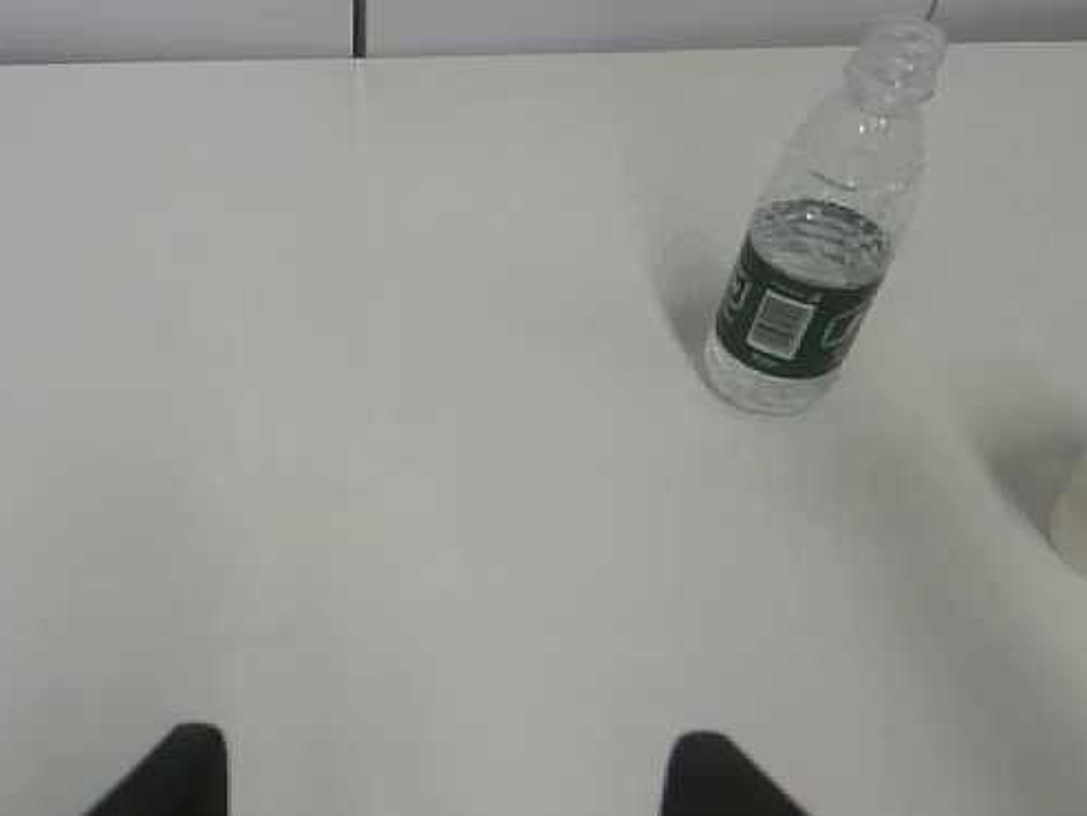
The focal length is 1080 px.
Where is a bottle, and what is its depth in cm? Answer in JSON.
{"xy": [836, 208], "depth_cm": 42.1}
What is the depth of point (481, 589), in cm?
42.1
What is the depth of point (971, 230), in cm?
60.1
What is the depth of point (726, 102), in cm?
67.1
